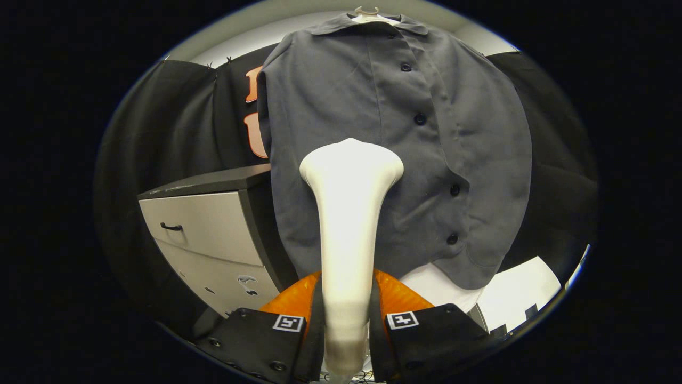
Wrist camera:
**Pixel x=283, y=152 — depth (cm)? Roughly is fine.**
20 centimetres

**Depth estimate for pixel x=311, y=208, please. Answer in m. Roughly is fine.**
0.22 metres

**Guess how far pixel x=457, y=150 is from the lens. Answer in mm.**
189 millimetres

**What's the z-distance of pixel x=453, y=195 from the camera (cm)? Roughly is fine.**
19 centimetres

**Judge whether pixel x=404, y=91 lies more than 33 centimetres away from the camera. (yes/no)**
No

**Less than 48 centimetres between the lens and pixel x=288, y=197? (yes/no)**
Yes

